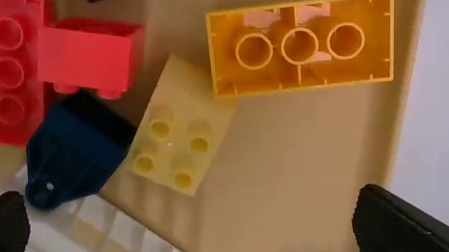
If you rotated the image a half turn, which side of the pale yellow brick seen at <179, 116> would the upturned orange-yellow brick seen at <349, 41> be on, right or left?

left

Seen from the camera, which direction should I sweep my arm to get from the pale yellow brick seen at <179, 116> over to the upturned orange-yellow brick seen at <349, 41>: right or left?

right

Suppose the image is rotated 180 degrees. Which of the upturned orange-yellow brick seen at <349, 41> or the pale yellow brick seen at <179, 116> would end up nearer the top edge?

the pale yellow brick

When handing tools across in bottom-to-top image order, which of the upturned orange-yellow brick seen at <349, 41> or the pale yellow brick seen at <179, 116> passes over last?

the upturned orange-yellow brick

